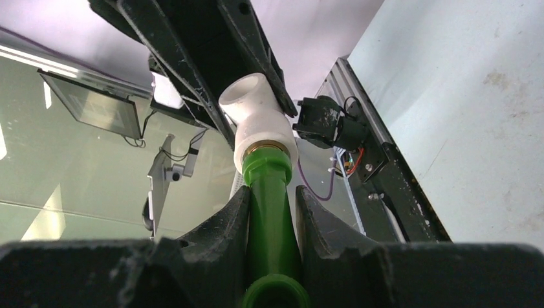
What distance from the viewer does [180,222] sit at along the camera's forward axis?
5.378ft

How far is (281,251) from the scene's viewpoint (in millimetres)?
101

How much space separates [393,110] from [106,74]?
2.486ft

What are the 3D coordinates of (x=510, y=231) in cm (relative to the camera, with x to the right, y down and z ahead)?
(25.6, 8.4, 29.2)

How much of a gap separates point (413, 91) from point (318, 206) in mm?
459

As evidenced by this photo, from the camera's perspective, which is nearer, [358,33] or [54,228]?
[358,33]

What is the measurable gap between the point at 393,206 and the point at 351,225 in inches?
4.34

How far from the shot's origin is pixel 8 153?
1.246 meters

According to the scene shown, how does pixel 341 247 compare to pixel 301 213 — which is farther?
pixel 301 213

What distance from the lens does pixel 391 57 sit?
565 mm

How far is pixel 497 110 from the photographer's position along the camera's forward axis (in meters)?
0.338

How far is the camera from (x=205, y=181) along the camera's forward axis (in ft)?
5.079

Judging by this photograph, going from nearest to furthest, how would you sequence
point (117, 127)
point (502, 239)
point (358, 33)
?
1. point (502, 239)
2. point (358, 33)
3. point (117, 127)

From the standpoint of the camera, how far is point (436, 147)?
40.7cm

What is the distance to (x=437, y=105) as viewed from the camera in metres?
0.425

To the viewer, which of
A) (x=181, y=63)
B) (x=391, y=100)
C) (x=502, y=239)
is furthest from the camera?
(x=391, y=100)

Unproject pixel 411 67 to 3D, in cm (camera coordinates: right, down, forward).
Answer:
(25.5, -15.8, 50.3)

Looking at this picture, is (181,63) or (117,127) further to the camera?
(117,127)

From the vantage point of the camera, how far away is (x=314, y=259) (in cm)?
7.0

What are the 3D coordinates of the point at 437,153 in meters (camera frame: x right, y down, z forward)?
(0.244, 0.000, 0.404)

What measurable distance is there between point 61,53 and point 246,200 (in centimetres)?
87.8

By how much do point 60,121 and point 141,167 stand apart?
39.1cm

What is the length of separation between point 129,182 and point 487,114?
1507 mm
